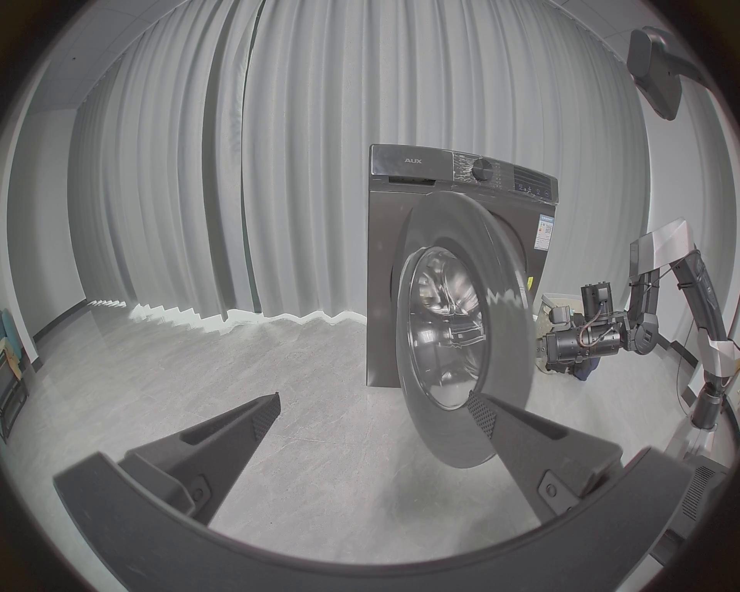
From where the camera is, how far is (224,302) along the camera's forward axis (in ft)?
3.605

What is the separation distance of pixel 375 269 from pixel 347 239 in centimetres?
53.2

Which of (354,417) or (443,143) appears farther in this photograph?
(443,143)

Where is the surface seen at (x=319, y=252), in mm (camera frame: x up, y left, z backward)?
(233, 267, -1046)

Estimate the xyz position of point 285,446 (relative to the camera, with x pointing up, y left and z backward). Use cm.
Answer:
(-48.6, 27.1, -52.3)

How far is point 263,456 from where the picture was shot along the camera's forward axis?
18.73 inches

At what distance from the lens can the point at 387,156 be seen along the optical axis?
1.442 feet

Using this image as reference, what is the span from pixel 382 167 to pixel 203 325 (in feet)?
4.692

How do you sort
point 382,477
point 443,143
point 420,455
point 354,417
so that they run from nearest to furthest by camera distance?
1. point 382,477
2. point 420,455
3. point 354,417
4. point 443,143

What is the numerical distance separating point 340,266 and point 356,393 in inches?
26.15

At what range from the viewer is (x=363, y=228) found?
994 millimetres

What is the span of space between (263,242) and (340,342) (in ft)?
2.288

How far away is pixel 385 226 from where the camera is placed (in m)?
0.517

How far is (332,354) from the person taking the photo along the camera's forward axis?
96.9 centimetres

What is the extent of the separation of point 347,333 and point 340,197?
745 millimetres

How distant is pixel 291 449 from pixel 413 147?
3.083ft

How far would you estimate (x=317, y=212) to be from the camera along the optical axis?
96.4 centimetres

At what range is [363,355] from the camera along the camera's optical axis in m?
0.966

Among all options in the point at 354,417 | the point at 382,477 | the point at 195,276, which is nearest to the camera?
the point at 382,477

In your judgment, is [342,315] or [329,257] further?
[342,315]

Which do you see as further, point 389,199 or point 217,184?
point 217,184

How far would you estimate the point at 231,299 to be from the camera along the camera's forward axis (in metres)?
1.146

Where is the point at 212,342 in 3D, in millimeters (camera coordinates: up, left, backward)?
(-273, 917, -968)
